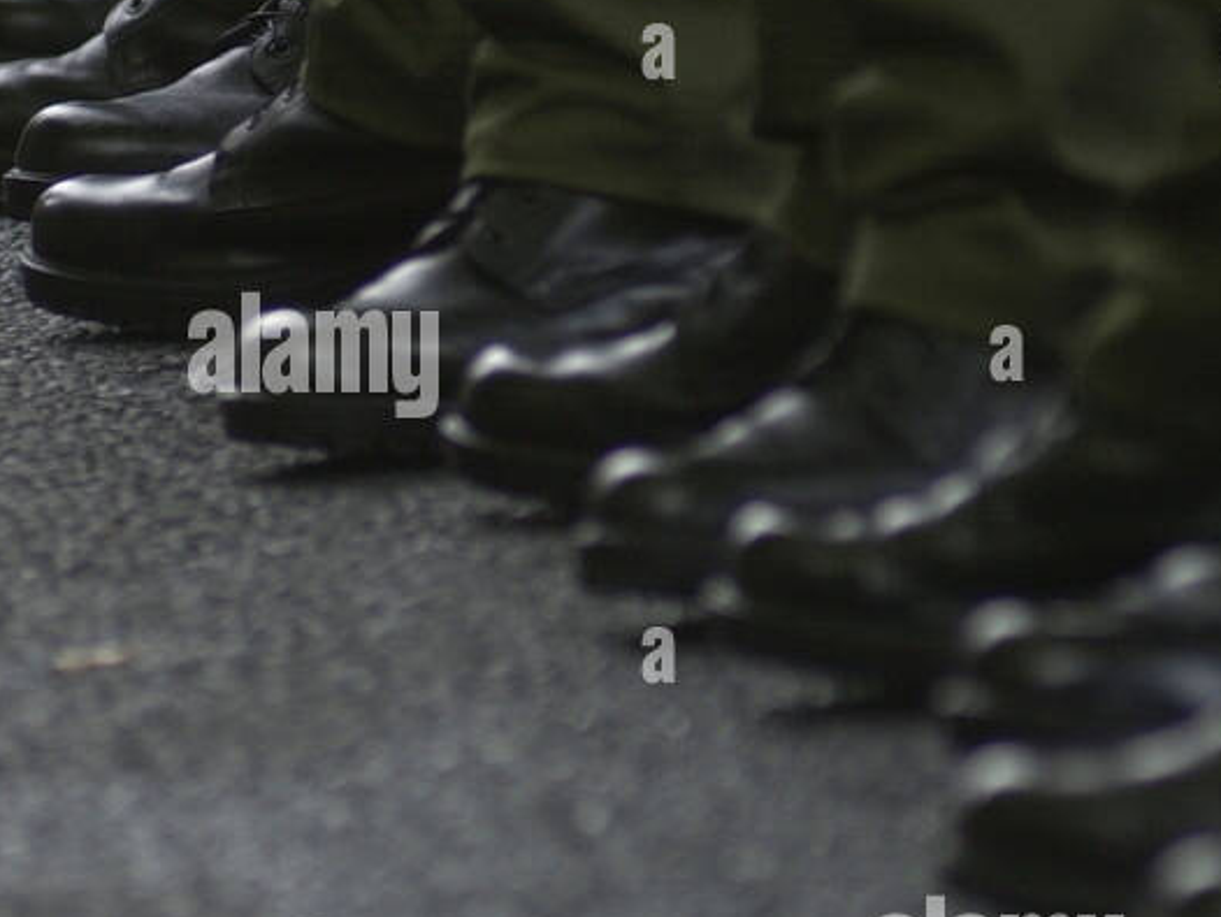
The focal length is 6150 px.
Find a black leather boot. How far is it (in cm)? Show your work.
Pixel: (463, 314)
Edge pixels: (221, 421), (727, 224)
Span in the image = √((727 − 221)² + (421 − 224)²) = 543 px
True span ≈ 24.5 cm
Distance from the camera = focal length × true span ÷ span in the image = 6150 × 24.5 ÷ 543 = 277.5 cm
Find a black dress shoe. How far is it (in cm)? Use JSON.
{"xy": [969, 542], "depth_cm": 241.6}
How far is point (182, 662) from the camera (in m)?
2.545
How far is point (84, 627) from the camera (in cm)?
259.2
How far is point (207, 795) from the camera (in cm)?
240.2
